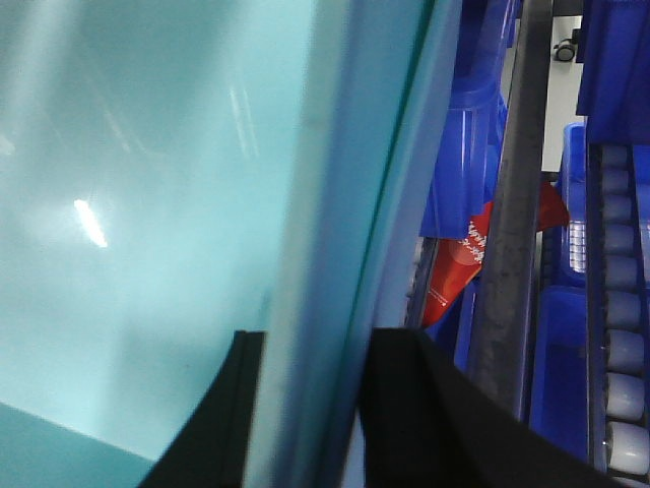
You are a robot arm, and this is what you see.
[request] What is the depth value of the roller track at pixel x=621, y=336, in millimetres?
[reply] 386 mm or so.
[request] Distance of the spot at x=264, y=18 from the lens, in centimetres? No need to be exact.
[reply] Around 23 cm.
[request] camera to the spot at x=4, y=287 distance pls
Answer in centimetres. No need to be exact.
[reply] About 23 cm.
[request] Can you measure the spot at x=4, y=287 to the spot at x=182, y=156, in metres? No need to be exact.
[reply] Around 0.10 m.
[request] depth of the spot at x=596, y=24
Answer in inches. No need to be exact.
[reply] Around 16 in.
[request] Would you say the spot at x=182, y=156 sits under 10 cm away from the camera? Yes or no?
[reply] no
